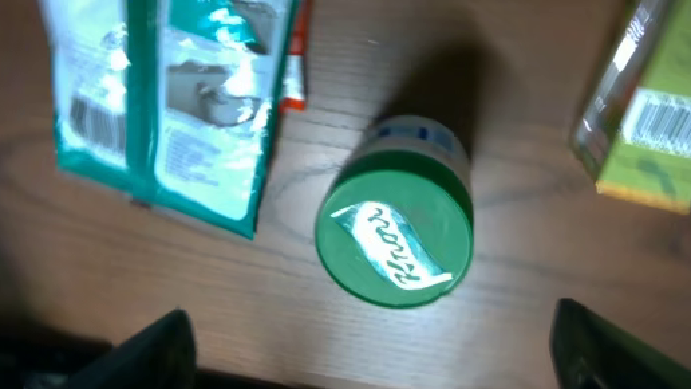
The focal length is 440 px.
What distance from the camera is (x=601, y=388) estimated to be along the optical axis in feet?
0.251

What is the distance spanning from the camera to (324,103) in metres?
0.244

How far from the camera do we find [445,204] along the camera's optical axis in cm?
15.9

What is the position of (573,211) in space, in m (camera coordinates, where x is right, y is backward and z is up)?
(0.128, -0.238, -0.009)

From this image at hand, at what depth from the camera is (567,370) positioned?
8.9 centimetres

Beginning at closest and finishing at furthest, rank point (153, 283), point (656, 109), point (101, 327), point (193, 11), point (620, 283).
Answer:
point (656, 109), point (193, 11), point (620, 283), point (153, 283), point (101, 327)

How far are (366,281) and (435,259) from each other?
1.17 inches

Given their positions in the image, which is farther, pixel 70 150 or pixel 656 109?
pixel 70 150

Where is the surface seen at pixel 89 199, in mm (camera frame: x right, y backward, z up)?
(-181, -314, -3)

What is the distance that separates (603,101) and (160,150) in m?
0.235

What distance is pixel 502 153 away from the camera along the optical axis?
23.3 centimetres

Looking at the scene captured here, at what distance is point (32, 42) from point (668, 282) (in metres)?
0.405

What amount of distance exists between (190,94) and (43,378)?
12.12 inches

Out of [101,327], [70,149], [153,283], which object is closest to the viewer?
[70,149]

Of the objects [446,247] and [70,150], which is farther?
[70,150]

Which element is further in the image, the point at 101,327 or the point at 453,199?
the point at 101,327

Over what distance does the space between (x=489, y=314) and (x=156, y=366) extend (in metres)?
0.240

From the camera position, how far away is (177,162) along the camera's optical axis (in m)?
0.259

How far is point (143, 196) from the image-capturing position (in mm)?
288

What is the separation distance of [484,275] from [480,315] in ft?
0.104

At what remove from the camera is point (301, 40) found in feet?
0.741

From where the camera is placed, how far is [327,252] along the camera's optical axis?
17.6 centimetres

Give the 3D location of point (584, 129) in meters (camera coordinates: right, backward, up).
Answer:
(0.115, -0.203, 0.031)
